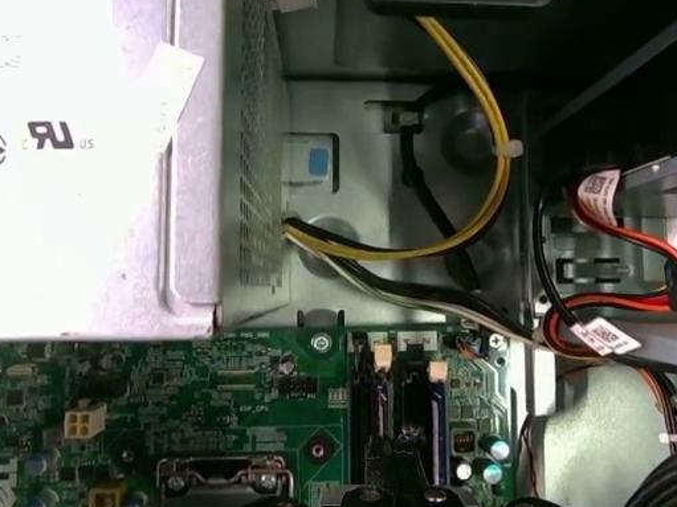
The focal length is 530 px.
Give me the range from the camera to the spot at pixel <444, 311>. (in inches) 8.6 in or so.
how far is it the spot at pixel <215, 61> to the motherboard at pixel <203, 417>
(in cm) Roughly 16.9 cm.
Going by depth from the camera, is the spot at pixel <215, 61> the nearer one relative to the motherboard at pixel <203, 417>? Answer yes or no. yes
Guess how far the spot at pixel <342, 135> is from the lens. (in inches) 9.2 in, roughly.
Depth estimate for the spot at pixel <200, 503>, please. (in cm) The camera is 20.6 cm from the spot at pixel <200, 503>.
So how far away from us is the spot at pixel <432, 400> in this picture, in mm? About 200 mm.
